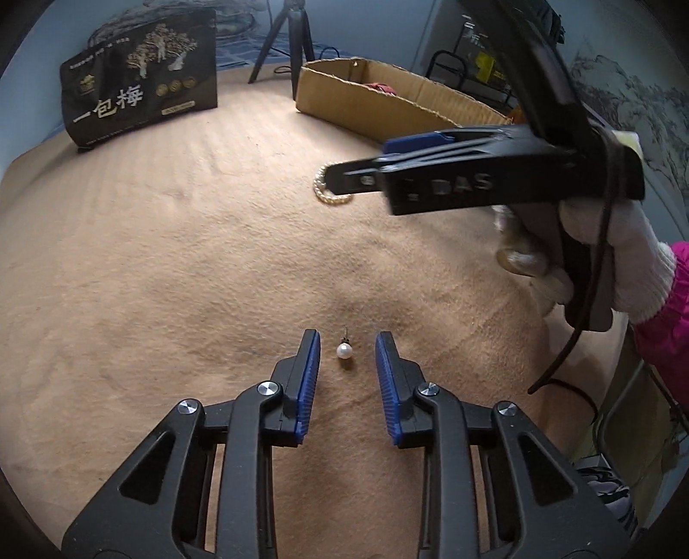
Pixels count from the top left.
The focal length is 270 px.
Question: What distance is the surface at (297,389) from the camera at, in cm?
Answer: 7.6 cm

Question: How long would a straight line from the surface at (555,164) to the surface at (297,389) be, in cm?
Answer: 11.6 cm

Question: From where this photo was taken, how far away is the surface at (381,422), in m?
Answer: 0.119 m

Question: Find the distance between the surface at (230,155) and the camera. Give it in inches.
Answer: 8.4 in

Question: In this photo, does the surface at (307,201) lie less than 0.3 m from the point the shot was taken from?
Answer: yes

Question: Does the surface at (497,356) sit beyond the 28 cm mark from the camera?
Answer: no

